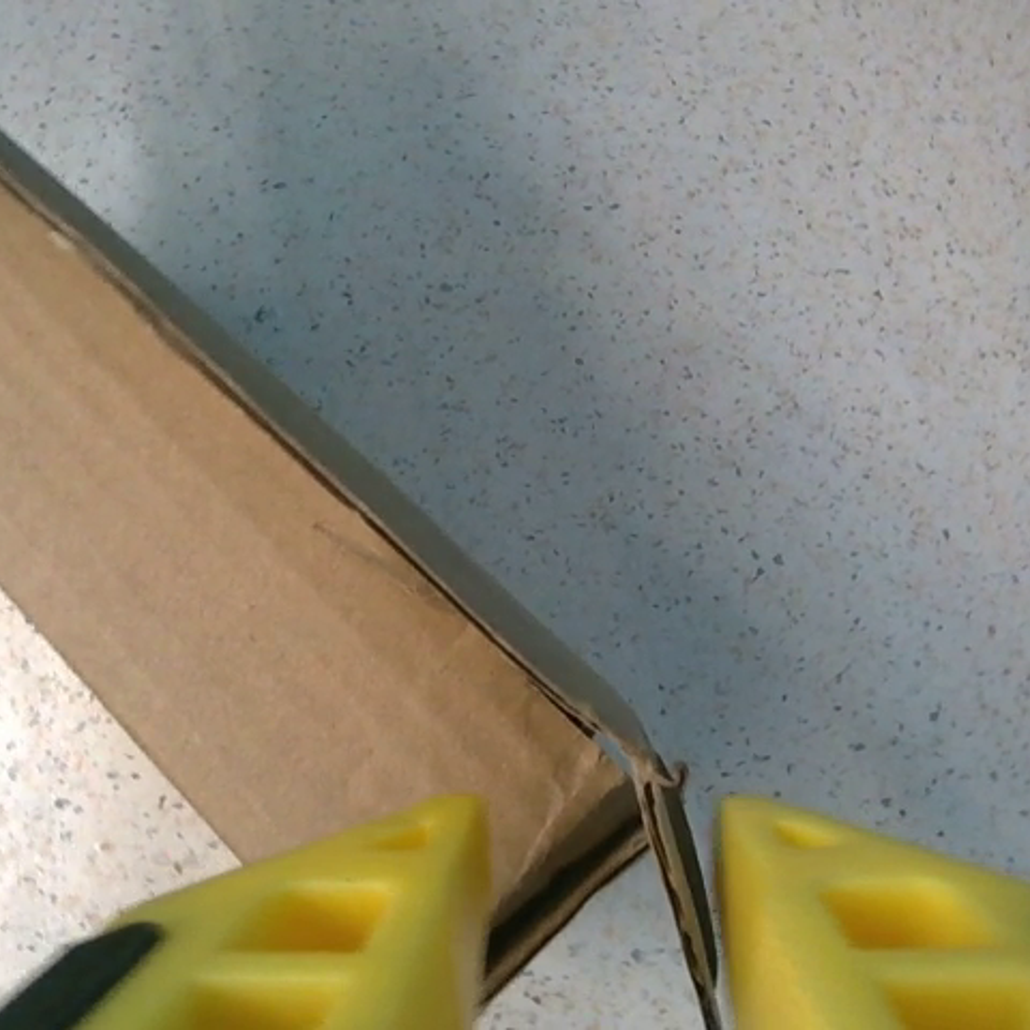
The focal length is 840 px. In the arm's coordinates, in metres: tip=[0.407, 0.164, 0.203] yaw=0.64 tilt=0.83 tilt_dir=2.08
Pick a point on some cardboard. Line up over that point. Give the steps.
Cardboard: at (314, 664)
Spot straight below the gripper: (568, 838)
Offset right in the picture ≈ -0.039 m
Offset up in the picture ≈ 0.026 m
Picture right, in the arm's axes = (cos(yaw), sin(yaw)) = (cos(0.64), sin(0.64)) = (0.802, 0.597)
Picture up, in the arm's axes = (-sin(yaw), cos(yaw)) = (-0.597, 0.802)
Move = offset right × picture right + offset up × picture up = -0.039 × (0.802, 0.597) + 0.026 × (-0.597, 0.802) = (-0.047, -0.002) m
Goal = tip + move = (0.407, 0.164) + (-0.047, -0.002) = (0.360, 0.162) m
Length of the move = √((-0.047)² + (-0.002)²) = 0.047 m
Lined up already (within 0.02 m)? 0.047 ≥ 0.02, so no
